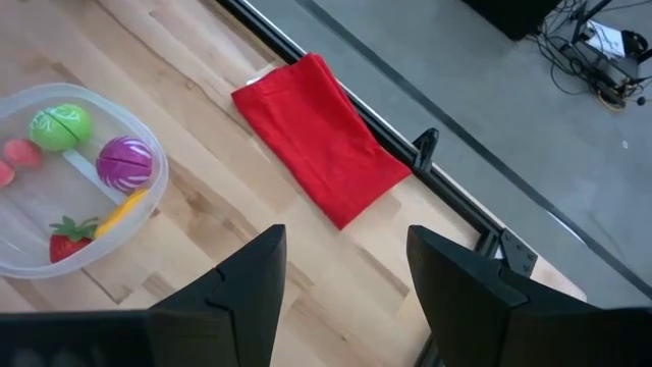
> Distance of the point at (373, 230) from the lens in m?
0.42
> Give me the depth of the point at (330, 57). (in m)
1.80
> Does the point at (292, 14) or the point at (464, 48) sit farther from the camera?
point at (464, 48)
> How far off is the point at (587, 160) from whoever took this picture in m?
2.07
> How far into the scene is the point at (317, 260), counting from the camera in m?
0.38
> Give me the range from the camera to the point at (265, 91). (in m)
0.43
